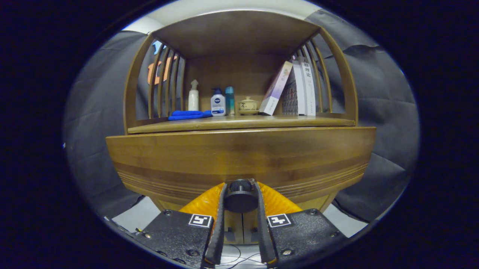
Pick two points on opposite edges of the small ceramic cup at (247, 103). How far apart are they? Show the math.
Actual size ≈ 7.2 cm
Endpoints: (238, 103), (257, 103)
Apparent size = 257 - 238 = 19 px
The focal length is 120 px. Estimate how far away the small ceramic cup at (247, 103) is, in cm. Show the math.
Depth = focal length · actual size / apparent size = 120 · 7.2 / 19 = 45.5 cm
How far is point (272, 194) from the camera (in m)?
0.107
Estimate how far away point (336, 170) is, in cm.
14.5
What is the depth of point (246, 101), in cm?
43.7
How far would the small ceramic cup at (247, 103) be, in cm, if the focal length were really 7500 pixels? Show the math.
Depth = focal length · actual size / apparent size = 7500 · 7.2 / 19 = 2842.1 cm
